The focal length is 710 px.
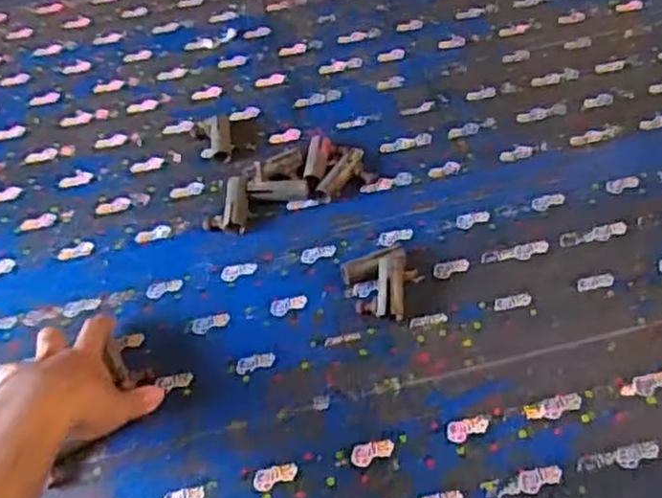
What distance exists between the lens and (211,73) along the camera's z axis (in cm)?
88.1

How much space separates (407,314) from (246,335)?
5.62 inches

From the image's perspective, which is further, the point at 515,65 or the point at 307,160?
the point at 515,65

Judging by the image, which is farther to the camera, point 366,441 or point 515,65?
point 515,65

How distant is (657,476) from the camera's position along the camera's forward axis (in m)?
0.519

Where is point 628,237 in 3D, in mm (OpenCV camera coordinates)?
(279, -11, 661)

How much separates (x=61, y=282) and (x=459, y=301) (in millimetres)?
377

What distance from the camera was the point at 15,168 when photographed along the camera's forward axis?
797 mm

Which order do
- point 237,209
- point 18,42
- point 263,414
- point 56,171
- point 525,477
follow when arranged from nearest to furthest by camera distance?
point 525,477 < point 263,414 < point 237,209 < point 56,171 < point 18,42

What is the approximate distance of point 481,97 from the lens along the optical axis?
2.647ft

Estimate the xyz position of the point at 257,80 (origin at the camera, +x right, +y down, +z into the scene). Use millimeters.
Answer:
(-89, -203, 856)

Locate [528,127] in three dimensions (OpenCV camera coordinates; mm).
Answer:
(216, -132, 770)

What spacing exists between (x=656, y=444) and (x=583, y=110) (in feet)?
1.291

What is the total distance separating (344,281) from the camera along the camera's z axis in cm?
64.8

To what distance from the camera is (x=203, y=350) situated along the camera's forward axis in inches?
24.48

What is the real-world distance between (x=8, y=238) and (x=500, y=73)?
0.578 m

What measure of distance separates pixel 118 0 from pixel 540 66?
59.2 centimetres

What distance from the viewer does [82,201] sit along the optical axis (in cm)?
75.3

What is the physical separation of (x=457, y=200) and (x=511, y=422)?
240 millimetres

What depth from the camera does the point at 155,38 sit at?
93.9cm

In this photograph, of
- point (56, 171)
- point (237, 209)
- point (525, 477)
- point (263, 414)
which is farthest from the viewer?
point (56, 171)

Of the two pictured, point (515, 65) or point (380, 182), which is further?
point (515, 65)

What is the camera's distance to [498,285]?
63.7 cm
